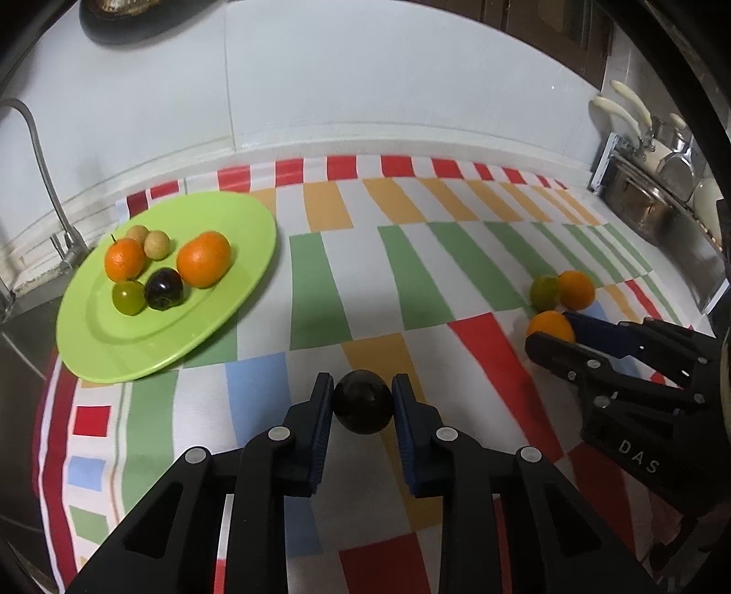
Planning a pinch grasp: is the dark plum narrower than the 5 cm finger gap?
yep

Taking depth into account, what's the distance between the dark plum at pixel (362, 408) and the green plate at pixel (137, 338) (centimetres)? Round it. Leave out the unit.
16

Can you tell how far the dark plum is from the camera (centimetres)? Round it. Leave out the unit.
11

